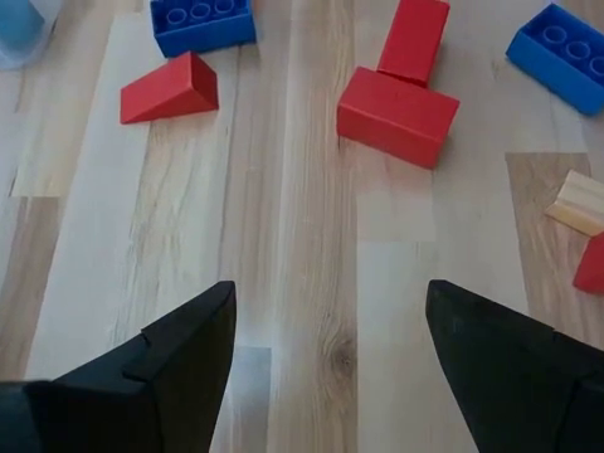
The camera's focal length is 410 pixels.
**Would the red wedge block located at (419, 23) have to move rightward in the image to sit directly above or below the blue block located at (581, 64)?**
yes

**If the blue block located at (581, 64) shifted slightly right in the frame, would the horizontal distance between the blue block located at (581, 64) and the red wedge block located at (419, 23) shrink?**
no

